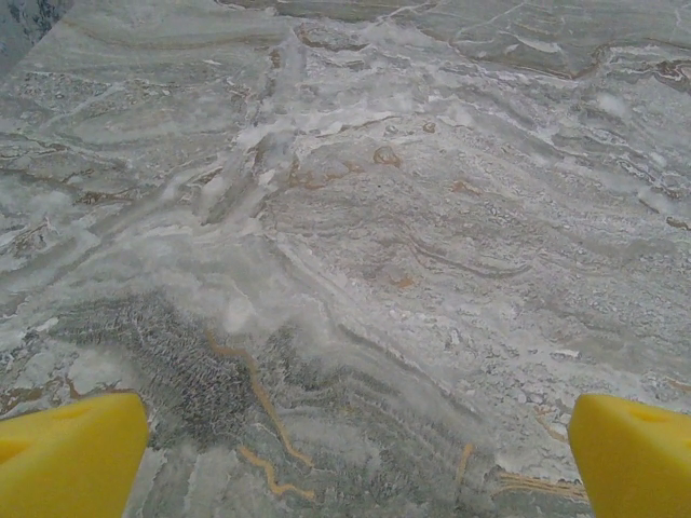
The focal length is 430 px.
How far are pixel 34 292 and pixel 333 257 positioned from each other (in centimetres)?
12.3

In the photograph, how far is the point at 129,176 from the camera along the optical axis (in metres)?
0.210

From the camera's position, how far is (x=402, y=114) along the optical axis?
23.8 cm

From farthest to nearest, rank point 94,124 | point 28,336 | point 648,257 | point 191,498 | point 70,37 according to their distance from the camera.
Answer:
point 70,37 → point 94,124 → point 648,257 → point 28,336 → point 191,498

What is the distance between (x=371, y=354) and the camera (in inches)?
6.16

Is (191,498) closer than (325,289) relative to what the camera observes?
Yes

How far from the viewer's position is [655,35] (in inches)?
11.47

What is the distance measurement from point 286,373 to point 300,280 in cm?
4.0

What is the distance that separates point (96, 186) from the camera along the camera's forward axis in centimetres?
20.6

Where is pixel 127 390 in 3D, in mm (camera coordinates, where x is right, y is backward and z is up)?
(-79, -148, -46)

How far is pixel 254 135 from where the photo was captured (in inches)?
8.96

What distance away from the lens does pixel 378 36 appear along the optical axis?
0.944 ft

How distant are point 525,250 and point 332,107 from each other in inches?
5.25

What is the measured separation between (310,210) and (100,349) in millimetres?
101

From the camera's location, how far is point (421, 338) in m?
0.160

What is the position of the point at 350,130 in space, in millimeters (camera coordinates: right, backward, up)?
(0, -230, 70)

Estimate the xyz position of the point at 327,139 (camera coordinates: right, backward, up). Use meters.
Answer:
(-0.012, -0.225, 0.064)

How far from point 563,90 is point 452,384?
0.661 feet

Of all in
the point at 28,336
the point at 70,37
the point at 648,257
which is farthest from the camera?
the point at 70,37

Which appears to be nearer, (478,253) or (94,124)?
(478,253)

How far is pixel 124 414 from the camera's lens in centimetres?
8.1

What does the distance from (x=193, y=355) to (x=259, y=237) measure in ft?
0.190

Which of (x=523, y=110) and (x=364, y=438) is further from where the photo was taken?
(x=523, y=110)
